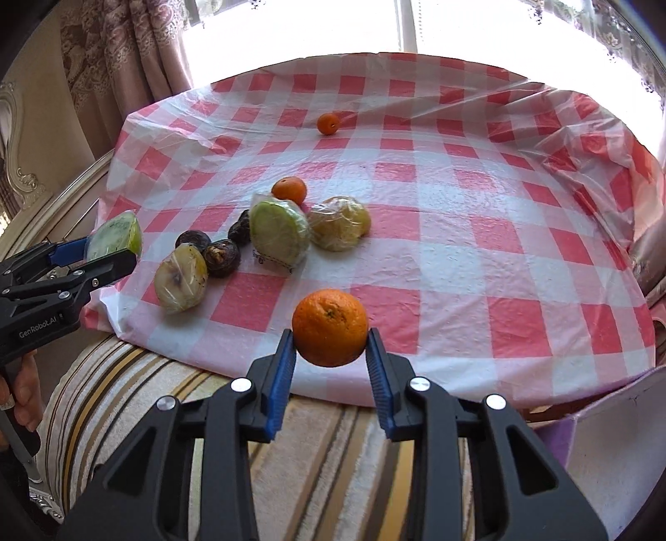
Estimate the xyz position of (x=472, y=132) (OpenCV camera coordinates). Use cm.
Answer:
(29.0, -29.2, 41.2)

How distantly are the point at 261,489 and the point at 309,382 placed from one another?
0.255 feet

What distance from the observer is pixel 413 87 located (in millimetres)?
434

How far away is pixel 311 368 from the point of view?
161mm

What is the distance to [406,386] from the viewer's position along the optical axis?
0.076 metres

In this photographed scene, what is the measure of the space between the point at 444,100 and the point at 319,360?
1.857 ft

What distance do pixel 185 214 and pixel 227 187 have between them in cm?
7.7

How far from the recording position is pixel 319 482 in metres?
0.100

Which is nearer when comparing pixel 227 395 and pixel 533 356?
pixel 227 395

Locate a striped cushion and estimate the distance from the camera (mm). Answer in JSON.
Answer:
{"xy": [333, 441], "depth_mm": 125}

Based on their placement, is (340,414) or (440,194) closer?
(340,414)

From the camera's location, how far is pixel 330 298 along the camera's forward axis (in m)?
0.114

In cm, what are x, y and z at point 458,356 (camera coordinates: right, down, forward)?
(8.7, 5.7, 15.6)

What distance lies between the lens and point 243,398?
7.0 cm

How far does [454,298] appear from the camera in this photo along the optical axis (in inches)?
7.30

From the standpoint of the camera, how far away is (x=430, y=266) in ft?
0.683

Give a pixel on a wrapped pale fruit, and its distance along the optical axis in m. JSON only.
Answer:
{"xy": [339, 222], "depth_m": 0.221}

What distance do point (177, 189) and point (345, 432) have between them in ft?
1.517

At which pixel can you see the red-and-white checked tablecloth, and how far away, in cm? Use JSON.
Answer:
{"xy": [458, 233], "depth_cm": 23.1}
